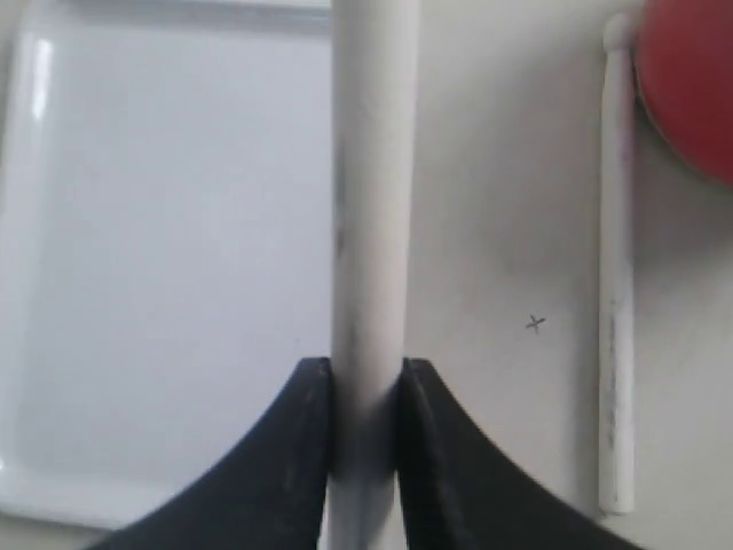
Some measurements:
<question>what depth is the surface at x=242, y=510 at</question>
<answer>0.066 metres.</answer>
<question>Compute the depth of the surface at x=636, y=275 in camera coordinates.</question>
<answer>0.267 metres.</answer>
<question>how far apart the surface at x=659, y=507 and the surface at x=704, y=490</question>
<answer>0.022 metres.</answer>
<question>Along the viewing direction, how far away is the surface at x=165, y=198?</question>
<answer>0.282 metres.</answer>
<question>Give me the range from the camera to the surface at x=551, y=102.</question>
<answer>0.276 metres.</answer>
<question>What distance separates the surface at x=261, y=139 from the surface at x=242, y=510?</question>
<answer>0.236 metres.</answer>
